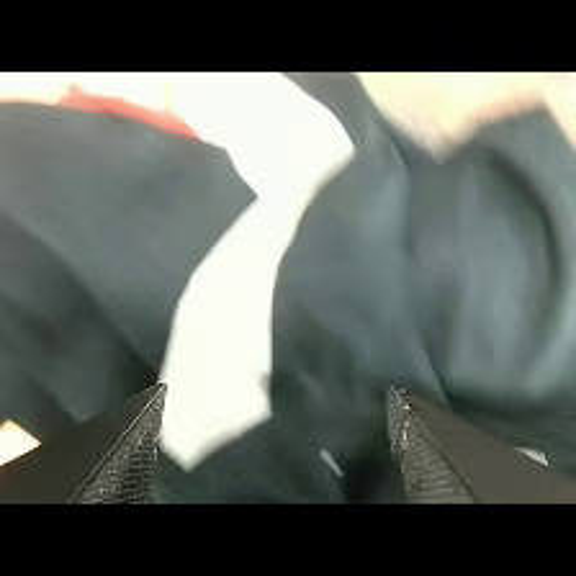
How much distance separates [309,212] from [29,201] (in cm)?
12.8

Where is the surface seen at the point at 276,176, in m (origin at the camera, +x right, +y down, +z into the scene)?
(0.004, -0.059, 0.294)

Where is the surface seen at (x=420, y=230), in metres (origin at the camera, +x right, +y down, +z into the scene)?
(0.081, -0.037, 0.329)

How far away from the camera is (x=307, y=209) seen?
30.3 centimetres

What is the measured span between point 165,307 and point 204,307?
0.02m

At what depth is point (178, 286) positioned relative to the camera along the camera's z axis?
0.28 m

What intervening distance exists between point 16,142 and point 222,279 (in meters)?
0.10

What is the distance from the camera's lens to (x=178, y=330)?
284 mm

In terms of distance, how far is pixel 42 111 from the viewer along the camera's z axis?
0.25 metres

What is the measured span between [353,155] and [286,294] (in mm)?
78

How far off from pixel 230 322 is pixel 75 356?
0.07 meters

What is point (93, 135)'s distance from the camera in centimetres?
25.8

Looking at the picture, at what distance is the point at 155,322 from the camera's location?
280 mm

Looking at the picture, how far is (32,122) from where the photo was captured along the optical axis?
0.25 meters

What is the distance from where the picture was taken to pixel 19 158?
0.25 m

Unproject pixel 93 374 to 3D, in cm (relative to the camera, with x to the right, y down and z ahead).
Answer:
(-7.9, 3.4, 27.8)

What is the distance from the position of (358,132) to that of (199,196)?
9.2 cm

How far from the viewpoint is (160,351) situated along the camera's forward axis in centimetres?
28.3
